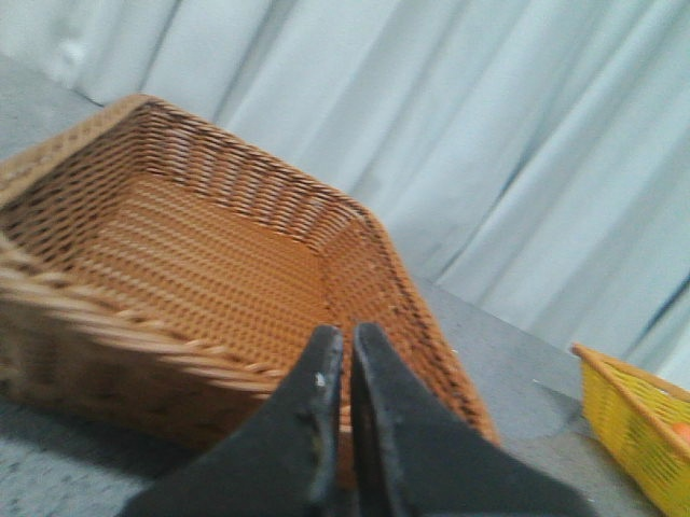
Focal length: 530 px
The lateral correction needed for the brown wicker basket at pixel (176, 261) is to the left.
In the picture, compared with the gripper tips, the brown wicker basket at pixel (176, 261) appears higher.
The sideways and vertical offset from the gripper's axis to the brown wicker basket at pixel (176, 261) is 4.1 inches to the left and 2.4 inches down.
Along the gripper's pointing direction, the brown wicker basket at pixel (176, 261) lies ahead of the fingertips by 8.5 inches.
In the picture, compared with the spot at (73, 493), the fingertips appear higher.
